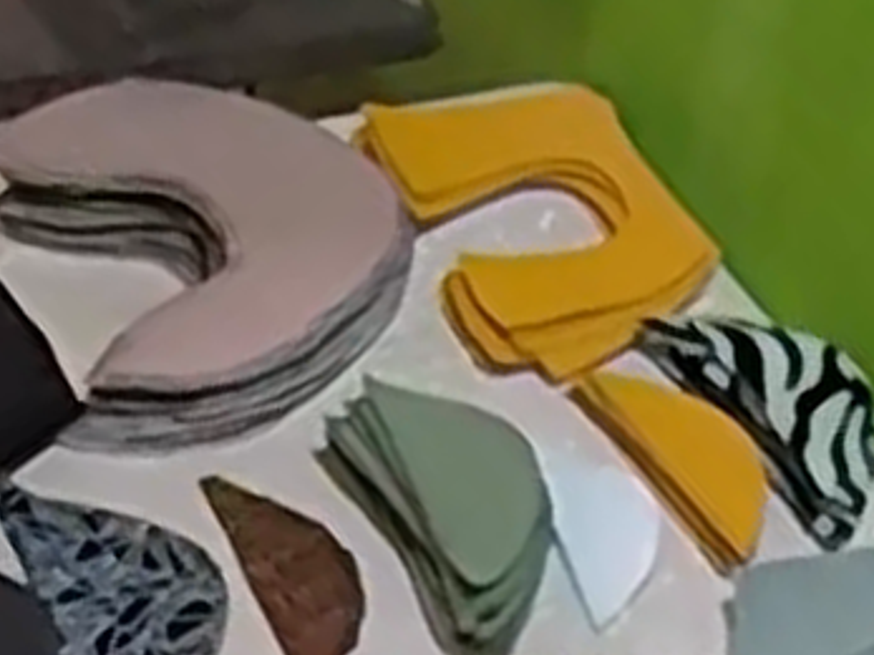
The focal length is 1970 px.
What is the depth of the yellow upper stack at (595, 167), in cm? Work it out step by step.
Endpoints: (428, 102), (569, 383)
Physical size ≈ 15.0 cm
Apparent size = √((569 − 428)² + (383 − 102)²) = 314 px
Depth = focal length × physical size ÷ apparent size = 1970 × 15.0 ÷ 314 = 94.1 cm
